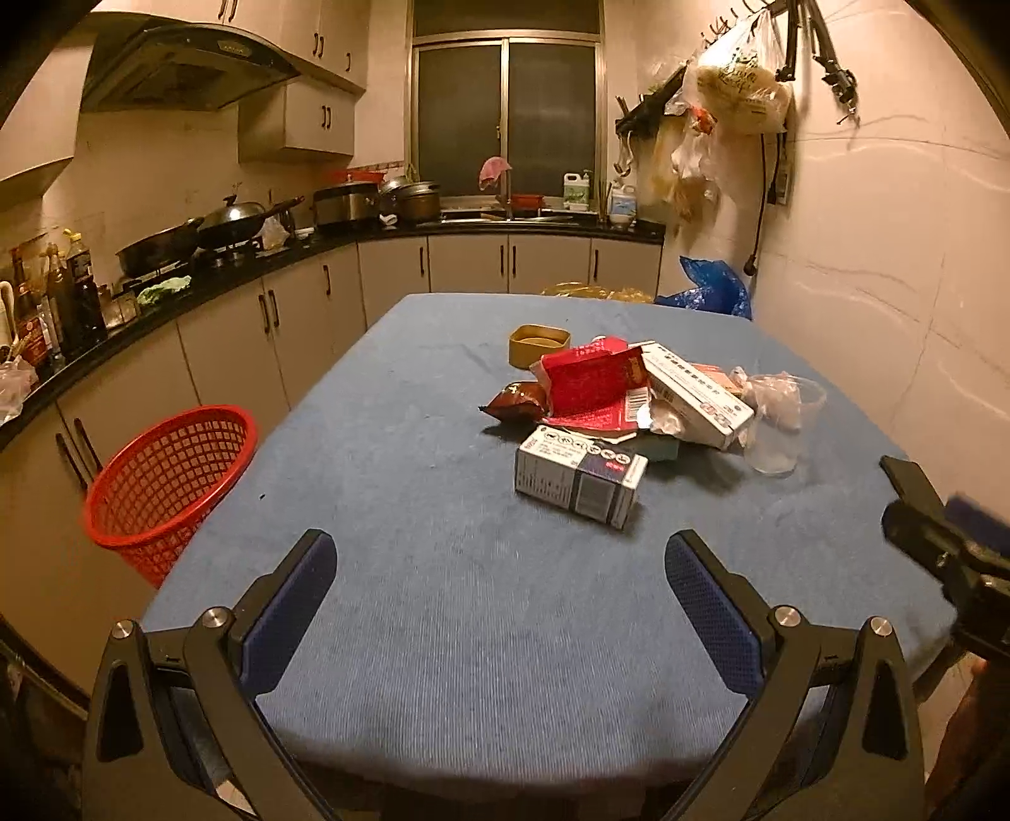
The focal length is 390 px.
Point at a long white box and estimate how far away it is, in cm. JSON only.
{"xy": [698, 395], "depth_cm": 25.9}
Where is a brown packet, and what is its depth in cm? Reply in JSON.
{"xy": [518, 400], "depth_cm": 29.6}
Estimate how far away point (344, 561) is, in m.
0.20
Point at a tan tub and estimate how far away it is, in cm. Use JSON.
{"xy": [538, 345], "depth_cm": 44.4}
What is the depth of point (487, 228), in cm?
159.7
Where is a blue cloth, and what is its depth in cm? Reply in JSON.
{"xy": [442, 632], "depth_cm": 16.6}
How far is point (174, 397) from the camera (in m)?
0.69
